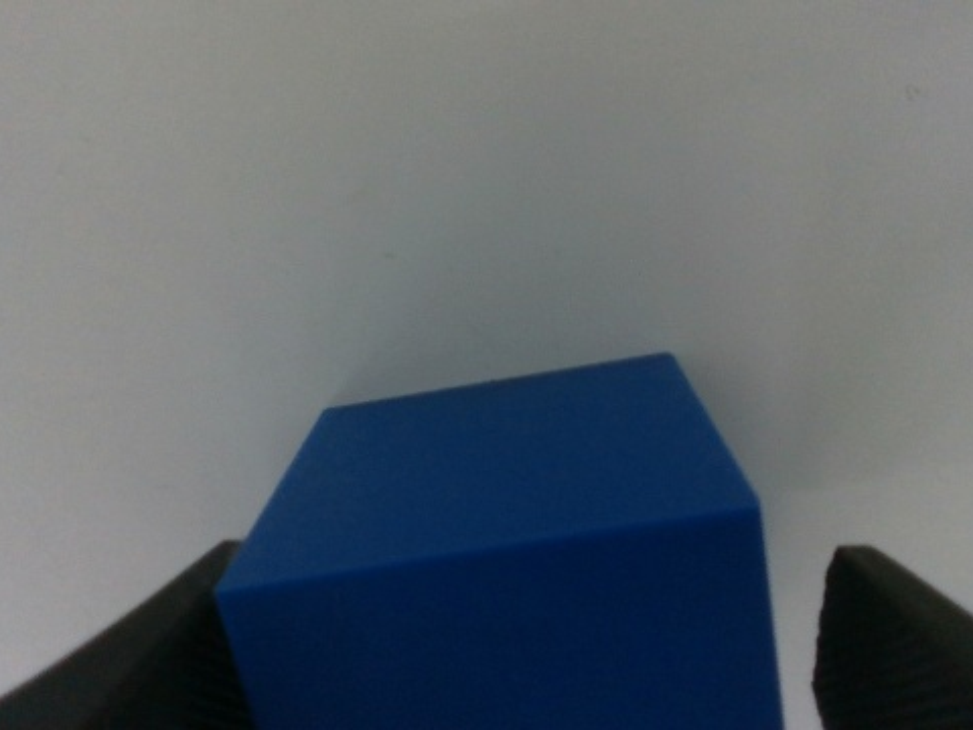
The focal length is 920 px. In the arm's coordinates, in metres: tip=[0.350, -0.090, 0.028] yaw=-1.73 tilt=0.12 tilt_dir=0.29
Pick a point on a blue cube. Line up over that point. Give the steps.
Blue cube: at (495, 574)
Where the gripper would land: (550, 607)
Error right in the picture ≈ -0.006 m
Error up in the picture ≈ 0.017 m
Picture right, in the arm's axes = (cos(yaw), sin(yaw)) = (cos(-1.73), sin(-1.73)) = (-0.159, -0.987)
Picture up, in the arm's axes = (-sin(yaw), cos(yaw)) = (0.987, -0.159)
Move = error right * picture right + error up * picture up = -0.006 * (-0.159, -0.987) + 0.017 * (0.987, -0.159) = (0.018, 0.003) m
New position = tip + move = (0.350, -0.090) + (0.018, 0.003) = (0.368, -0.087) m
Length of the move = sqrt(0.018^2 + 0.003^2) = 0.018 m
Lined up before the move (within 0.02 m)? 0.018 < 0.02, so yes
